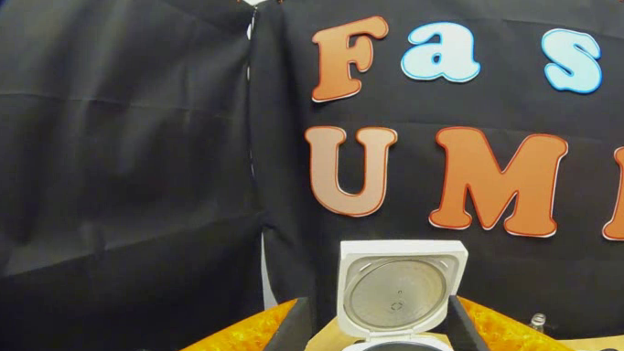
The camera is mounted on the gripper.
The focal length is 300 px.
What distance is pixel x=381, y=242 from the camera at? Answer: 48.3cm
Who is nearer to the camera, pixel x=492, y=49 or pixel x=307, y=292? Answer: Pixel x=492, y=49
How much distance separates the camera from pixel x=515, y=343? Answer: 7.6cm
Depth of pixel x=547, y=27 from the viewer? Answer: 53.5cm
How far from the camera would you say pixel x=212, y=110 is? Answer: 95.5cm
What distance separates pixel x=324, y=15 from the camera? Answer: 94.3cm
